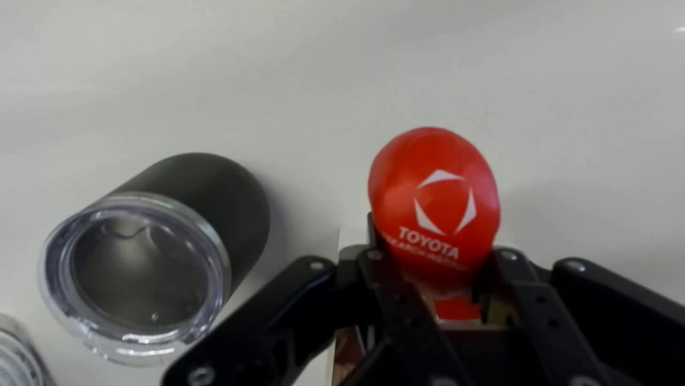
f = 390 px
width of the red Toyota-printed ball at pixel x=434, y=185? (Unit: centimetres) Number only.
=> 4.4
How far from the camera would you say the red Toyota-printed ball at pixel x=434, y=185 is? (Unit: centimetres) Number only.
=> 12.8
